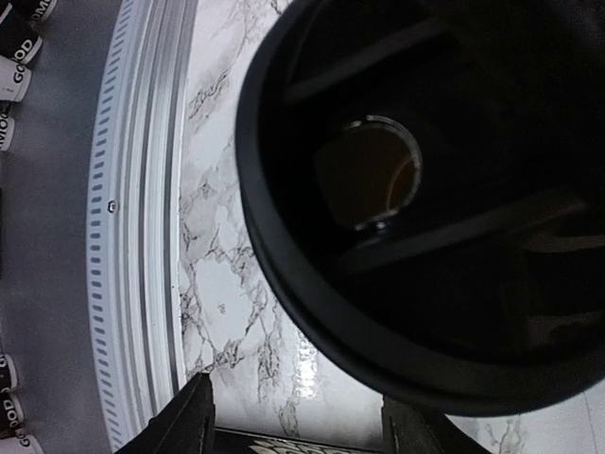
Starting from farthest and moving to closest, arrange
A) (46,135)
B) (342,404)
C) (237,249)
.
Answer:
(46,135) > (237,249) > (342,404)

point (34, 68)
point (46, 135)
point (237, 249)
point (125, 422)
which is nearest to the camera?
point (237, 249)

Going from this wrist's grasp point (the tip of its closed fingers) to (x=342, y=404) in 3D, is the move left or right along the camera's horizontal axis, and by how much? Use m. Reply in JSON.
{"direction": "right", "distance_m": 0.025}

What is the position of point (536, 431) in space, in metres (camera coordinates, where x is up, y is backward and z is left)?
(-0.108, -0.113, -0.126)

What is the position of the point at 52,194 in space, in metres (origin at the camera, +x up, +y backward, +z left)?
(0.035, -0.299, 0.275)

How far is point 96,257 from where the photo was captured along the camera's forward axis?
0.251m

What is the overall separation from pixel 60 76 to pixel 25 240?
22.5 centimetres

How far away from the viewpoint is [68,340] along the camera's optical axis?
27.5 cm

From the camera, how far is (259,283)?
0.180 m

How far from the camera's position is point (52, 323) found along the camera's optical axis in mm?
291

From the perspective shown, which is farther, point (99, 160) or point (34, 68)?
point (34, 68)

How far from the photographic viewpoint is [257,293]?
18.1 centimetres

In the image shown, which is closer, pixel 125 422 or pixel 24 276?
pixel 125 422

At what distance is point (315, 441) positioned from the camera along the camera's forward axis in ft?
0.530

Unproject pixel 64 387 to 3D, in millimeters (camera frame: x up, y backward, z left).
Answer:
(-190, -283, 269)

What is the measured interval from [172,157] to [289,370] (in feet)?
0.526

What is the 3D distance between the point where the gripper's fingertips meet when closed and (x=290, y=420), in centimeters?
9.8

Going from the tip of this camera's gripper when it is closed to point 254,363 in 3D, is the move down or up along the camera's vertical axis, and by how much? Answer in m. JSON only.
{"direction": "down", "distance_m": 0.030}

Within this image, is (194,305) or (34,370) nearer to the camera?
(194,305)

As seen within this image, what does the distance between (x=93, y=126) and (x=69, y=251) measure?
0.416ft

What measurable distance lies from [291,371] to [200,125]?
0.539ft

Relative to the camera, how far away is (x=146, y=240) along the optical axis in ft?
0.732

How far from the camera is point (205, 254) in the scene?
0.198 metres

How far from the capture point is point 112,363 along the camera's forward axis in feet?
0.787

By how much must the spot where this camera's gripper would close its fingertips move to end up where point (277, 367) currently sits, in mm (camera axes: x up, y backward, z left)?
(-29, -80, 11)

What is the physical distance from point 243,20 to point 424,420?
0.244m

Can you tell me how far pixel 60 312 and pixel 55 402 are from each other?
0.145 metres
